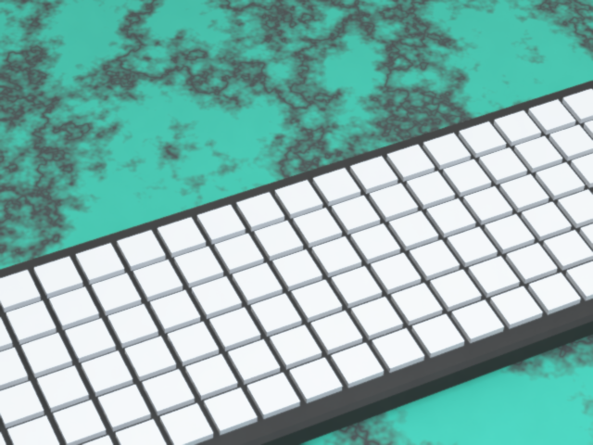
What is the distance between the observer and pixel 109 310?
2.325 feet

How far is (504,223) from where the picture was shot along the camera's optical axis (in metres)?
0.749

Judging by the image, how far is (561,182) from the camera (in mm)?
768

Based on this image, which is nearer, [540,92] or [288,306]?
[288,306]

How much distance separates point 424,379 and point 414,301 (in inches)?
1.53

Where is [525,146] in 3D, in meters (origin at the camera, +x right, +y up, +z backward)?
(0.106, 0.035, -0.783)

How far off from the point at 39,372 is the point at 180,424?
0.063m

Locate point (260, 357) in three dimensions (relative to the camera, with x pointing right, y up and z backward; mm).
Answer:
(-15, -55, -693)

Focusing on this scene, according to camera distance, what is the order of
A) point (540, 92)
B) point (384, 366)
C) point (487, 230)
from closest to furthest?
point (384, 366), point (487, 230), point (540, 92)

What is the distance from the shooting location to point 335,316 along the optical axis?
71.0 cm

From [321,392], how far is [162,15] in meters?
0.265

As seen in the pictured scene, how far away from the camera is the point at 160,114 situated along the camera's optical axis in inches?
32.09

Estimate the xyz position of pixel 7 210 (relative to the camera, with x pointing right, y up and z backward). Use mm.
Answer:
(-131, 5, -768)

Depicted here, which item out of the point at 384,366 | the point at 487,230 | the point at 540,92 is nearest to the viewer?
the point at 384,366

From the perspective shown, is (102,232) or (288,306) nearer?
(288,306)

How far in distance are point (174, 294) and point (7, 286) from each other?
0.232 feet

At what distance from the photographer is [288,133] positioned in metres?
0.809

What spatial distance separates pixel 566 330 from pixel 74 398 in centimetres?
20.8

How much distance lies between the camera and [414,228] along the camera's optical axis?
74.6cm

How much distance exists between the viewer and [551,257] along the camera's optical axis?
0.740 metres

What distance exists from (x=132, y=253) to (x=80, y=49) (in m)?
0.157

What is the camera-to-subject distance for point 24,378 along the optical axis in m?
0.684

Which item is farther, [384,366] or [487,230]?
[487,230]
